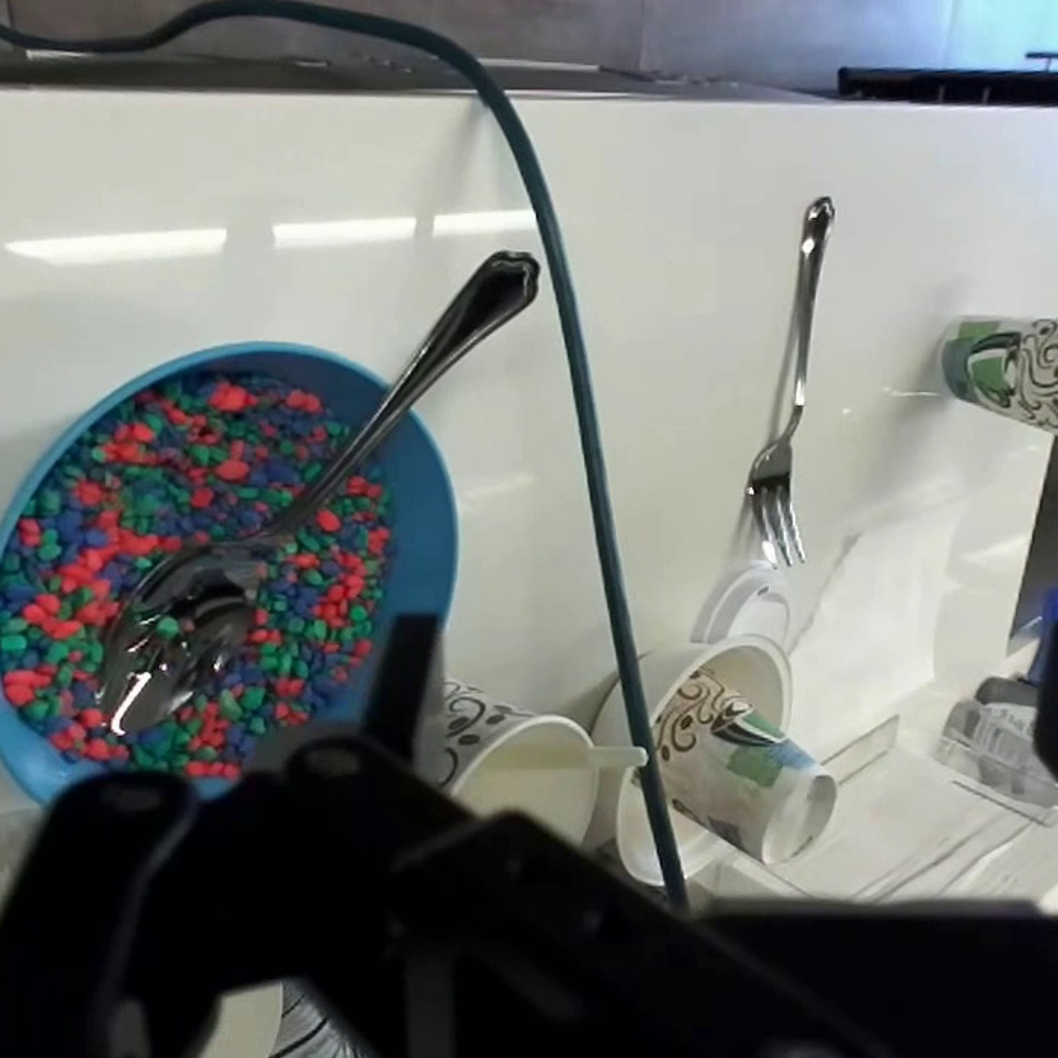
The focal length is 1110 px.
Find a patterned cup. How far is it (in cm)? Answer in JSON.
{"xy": [1057, 373], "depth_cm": 72.3}
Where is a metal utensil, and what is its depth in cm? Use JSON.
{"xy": [182, 622], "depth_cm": 38.8}
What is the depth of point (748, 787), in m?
0.58
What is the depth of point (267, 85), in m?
0.41
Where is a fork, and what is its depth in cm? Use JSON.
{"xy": [768, 486], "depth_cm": 68.7}
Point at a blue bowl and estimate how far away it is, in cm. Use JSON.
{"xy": [311, 360], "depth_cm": 36.0}
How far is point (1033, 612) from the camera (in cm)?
113.7
